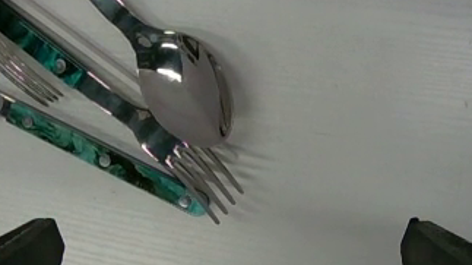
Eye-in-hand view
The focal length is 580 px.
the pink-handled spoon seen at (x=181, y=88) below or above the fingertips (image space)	above
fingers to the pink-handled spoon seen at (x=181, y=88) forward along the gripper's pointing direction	11 centimetres
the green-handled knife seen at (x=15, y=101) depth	30 centimetres
